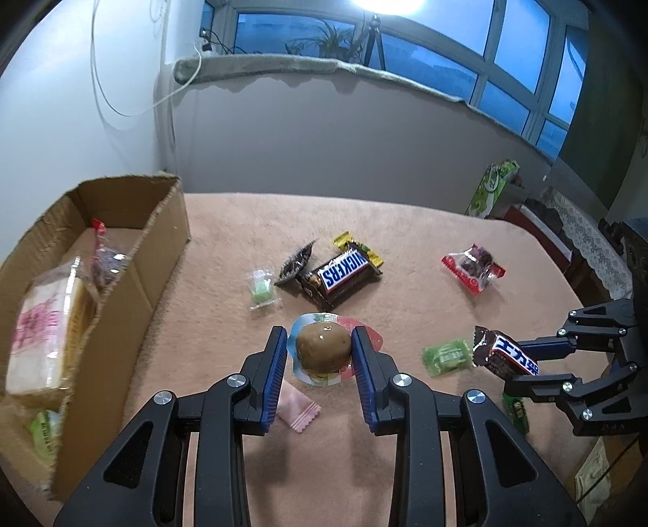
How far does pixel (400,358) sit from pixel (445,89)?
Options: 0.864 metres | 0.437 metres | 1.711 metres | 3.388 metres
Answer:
1.711 metres
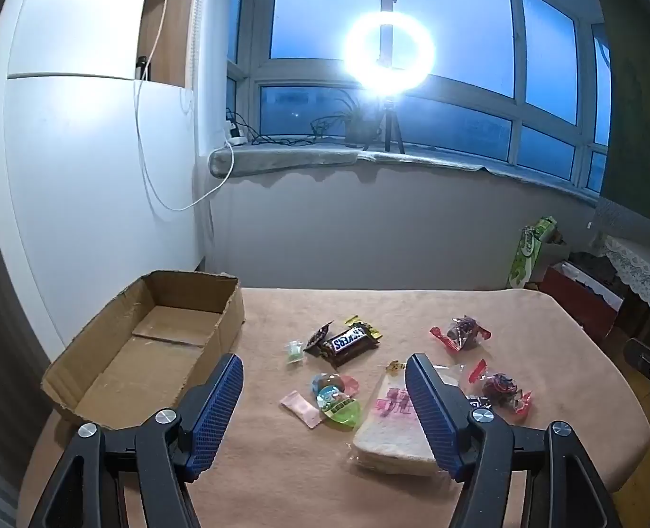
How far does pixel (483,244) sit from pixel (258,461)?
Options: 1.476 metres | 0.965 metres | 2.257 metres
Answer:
0.965 metres
